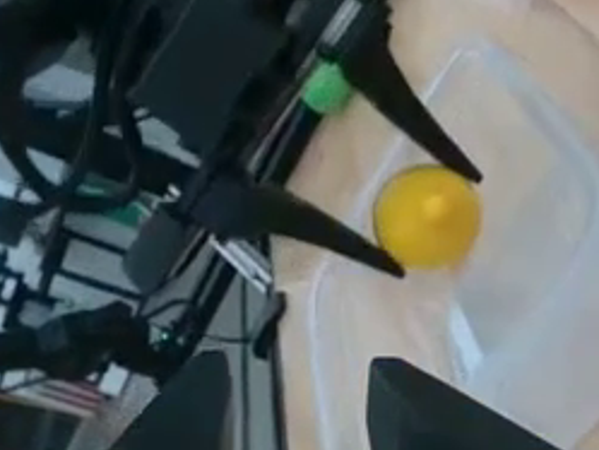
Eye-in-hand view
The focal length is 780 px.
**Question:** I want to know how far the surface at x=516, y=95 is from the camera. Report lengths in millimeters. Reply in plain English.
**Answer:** Along the camera's viewing axis, the surface at x=516, y=95 is 450 millimeters out.

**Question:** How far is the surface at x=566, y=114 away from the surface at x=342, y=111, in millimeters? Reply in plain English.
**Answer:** A string stretched from the surface at x=566, y=114 to the surface at x=342, y=111 would measure 332 millimeters.

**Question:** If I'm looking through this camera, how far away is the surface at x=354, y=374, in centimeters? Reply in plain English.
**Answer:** The camera is separated from the surface at x=354, y=374 by 50.5 centimeters.

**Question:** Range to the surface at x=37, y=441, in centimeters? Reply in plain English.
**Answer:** The depth of the surface at x=37, y=441 is 416.4 centimeters.

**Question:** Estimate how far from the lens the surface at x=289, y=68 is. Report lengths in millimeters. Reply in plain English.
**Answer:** The camera is separated from the surface at x=289, y=68 by 291 millimeters.

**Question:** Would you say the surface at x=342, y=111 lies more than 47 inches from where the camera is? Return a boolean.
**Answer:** False

